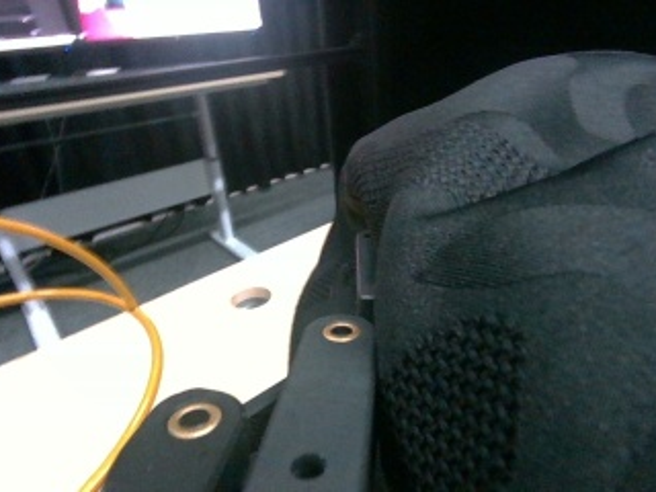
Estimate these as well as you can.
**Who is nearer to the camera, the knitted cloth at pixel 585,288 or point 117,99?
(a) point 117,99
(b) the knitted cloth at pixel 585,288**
(b) the knitted cloth at pixel 585,288

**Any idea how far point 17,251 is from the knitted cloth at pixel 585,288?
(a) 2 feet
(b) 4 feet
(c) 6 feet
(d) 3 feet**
(c) 6 feet

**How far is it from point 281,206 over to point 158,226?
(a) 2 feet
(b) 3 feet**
(a) 2 feet

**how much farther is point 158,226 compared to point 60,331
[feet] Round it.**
2 feet

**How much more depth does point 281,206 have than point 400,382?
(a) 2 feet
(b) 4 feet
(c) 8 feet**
(c) 8 feet

